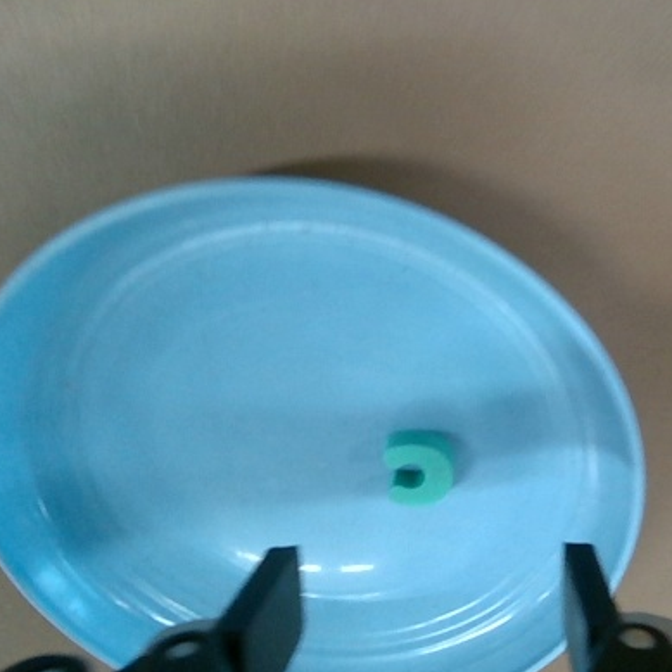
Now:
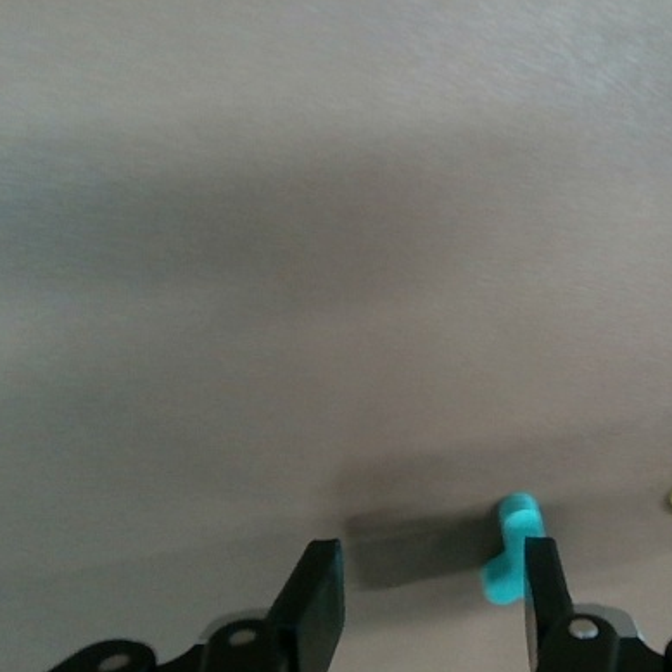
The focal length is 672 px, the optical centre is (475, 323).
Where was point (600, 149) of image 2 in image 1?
out of view
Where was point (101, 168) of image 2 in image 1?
out of view
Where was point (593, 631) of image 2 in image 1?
on the gripper
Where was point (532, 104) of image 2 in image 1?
out of view
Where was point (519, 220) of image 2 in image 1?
out of view
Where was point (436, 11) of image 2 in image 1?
out of view
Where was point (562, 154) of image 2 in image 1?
out of view
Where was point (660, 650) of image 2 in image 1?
on the gripper
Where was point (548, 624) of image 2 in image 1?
on the gripper
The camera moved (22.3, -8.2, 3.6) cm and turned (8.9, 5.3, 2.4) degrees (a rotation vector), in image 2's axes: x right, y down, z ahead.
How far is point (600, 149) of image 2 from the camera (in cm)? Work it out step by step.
In image 1: out of view, so can't triangulate
Depth ≈ 14.5 cm
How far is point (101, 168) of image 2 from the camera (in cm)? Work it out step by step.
In image 1: out of view, so can't triangulate
Depth ≈ 13.5 cm
